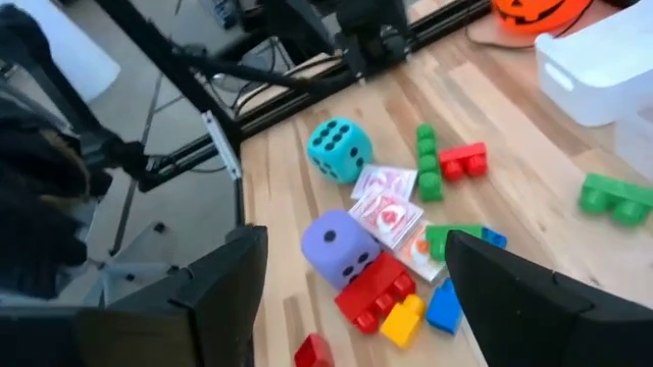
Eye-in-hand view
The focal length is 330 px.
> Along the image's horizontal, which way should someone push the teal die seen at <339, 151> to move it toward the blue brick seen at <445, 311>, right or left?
Right.
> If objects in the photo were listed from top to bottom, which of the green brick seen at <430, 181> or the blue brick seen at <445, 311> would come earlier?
The green brick.
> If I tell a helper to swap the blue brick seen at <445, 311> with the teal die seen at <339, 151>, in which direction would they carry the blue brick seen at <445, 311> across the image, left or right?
Left.
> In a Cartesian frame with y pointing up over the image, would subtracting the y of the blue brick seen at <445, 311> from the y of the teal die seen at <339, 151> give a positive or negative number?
Positive.
